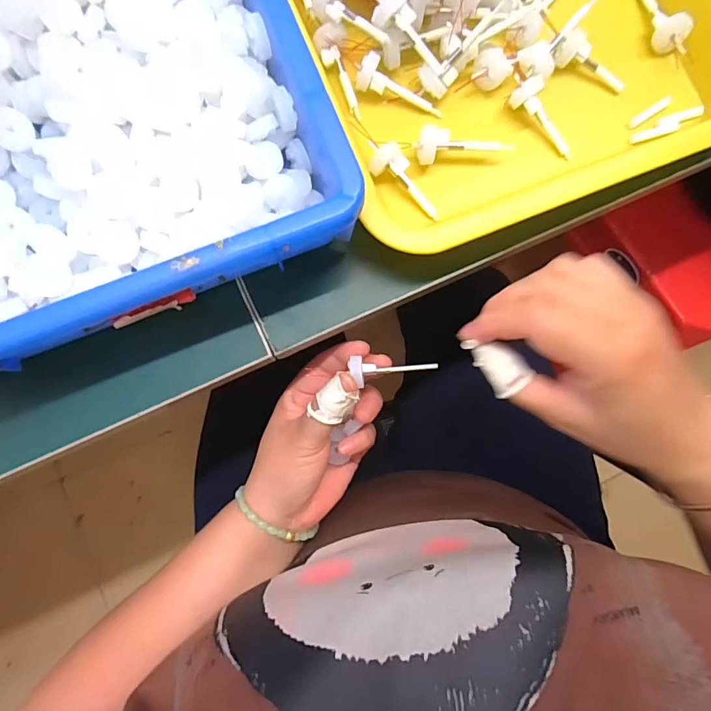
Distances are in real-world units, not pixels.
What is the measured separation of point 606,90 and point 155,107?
273 millimetres

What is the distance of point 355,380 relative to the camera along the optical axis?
261mm

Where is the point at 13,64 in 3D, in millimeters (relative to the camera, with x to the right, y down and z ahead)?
(-185, -158, 236)

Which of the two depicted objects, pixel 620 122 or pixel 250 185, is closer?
pixel 250 185

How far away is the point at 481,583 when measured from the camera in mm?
220

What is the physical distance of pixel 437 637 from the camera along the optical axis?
0.672 feet

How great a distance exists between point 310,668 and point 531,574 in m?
0.12

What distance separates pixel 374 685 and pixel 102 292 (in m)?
0.21

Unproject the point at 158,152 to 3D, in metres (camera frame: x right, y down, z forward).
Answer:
(-0.103, -0.107, 0.228)

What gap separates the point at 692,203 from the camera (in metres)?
0.55

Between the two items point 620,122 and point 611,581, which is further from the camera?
point 620,122

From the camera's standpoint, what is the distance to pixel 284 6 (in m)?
0.21

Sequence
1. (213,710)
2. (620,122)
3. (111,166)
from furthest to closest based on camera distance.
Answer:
(620,122), (111,166), (213,710)

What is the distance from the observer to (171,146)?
22.9 centimetres

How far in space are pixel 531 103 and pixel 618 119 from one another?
2.50 inches

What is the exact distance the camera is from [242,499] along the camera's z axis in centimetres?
29.8

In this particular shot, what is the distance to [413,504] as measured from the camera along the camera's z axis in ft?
1.22

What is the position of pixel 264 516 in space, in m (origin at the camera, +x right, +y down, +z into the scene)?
(-0.061, 0.107, 0.288)

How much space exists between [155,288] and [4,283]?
0.09 metres

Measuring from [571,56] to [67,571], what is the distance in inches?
46.07

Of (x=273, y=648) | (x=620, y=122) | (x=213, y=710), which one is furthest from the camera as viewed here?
(x=620, y=122)

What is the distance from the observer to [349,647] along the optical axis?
0.651 feet
